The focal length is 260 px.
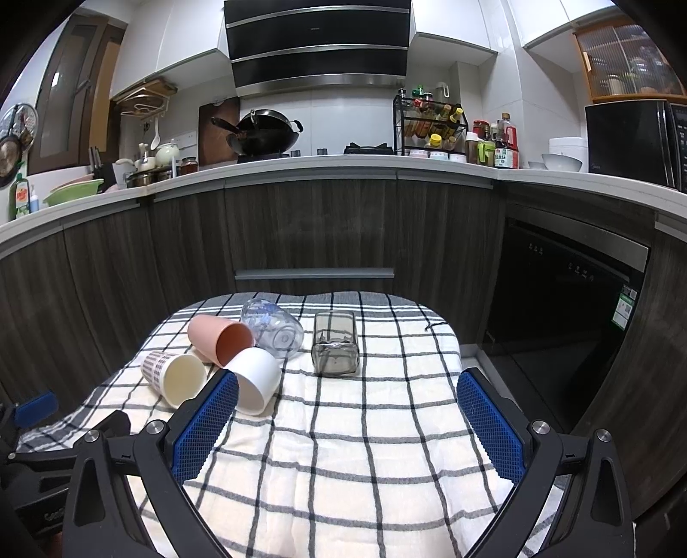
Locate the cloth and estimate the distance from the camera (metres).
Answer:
(365,451), 0.238 metres

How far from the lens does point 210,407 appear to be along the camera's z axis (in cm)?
8.0

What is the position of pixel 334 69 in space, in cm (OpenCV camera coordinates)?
(-6.5, -108.8, 92.8)

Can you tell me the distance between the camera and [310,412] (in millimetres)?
290

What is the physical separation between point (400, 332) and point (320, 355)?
16.9cm

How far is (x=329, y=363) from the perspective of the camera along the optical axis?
34.3cm

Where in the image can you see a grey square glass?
(335, 344)

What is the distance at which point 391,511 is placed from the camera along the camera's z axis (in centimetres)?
17.1

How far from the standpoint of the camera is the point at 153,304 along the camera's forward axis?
0.88 meters

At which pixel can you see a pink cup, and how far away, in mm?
(221,339), 344 mm

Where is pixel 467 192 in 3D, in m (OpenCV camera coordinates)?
(0.403, -0.348, 0.784)

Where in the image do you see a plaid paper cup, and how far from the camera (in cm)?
(174,378), 25.8 cm

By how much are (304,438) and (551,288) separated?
2.274 feet

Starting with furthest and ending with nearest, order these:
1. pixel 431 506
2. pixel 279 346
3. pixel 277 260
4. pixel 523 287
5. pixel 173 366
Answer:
pixel 277 260 > pixel 523 287 > pixel 279 346 > pixel 173 366 > pixel 431 506

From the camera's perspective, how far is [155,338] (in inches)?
16.32

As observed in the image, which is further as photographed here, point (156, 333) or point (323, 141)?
point (323, 141)

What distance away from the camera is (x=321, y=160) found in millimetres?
735

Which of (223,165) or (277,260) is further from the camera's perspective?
(223,165)

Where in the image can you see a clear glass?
(272, 329)

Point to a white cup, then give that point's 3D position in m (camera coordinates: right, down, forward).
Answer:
(255,380), at (-0.098, 0.090, 0.260)

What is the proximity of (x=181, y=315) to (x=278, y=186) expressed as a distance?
0.51m

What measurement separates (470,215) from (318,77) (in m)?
0.98

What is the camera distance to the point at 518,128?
75.3cm
